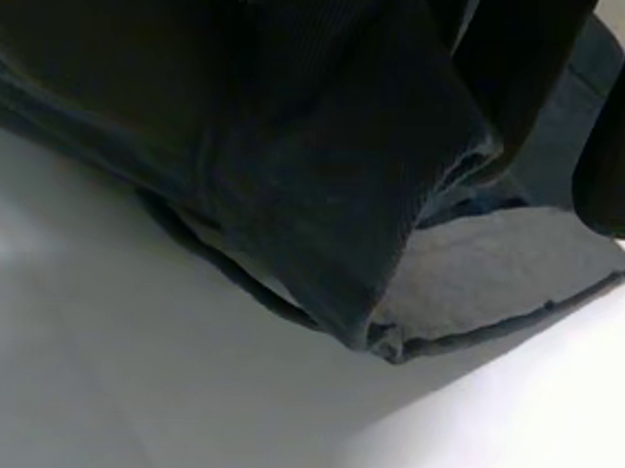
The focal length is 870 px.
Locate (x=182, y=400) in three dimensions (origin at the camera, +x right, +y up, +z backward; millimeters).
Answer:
(-40, -51, -272)

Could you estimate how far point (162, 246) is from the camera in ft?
0.990

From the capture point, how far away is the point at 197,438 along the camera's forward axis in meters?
0.267

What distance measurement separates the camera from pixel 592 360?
0.379 metres

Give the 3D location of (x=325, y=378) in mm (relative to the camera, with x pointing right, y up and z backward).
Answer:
(5, -50, -303)

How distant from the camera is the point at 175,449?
0.856ft

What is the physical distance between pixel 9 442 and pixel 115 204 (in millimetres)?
93

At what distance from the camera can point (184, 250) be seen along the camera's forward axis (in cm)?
30.5

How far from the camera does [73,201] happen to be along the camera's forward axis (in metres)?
0.295

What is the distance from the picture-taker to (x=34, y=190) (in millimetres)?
290

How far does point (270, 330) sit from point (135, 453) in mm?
68

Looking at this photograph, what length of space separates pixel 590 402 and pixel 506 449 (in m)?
0.059

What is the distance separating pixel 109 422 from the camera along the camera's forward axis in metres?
0.255

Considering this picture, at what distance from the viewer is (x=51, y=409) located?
0.819ft

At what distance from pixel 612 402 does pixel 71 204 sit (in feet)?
0.781

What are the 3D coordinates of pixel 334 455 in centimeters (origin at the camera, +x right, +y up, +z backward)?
(0.7, -7.3, -28.7)
